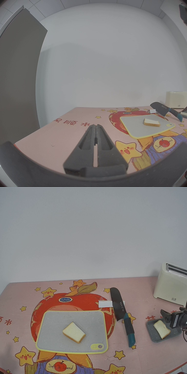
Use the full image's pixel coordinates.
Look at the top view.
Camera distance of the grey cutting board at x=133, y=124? About 10.2 inches.
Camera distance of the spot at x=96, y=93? About 24.7 inches.
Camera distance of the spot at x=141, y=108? About 19.7 inches.
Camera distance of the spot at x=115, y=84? About 23.9 inches.
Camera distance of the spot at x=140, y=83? About 22.8 inches.
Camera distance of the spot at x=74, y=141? About 6.8 inches.
